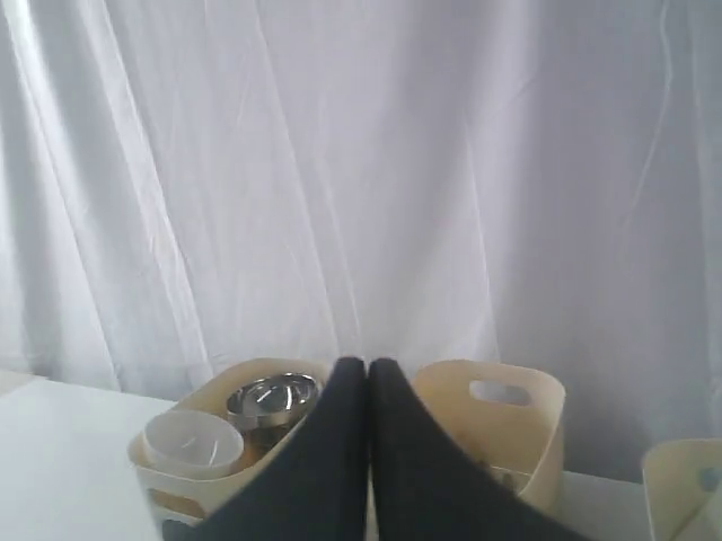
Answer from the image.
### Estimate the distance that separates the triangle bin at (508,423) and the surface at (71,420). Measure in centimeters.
76.9 centimeters

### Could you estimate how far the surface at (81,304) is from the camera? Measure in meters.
1.113 meters

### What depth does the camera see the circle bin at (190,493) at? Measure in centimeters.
56.8 centimeters

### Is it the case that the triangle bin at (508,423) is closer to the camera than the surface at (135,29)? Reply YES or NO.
YES

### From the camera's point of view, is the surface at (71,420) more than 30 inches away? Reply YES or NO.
YES

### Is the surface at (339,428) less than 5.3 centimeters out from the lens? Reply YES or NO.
NO

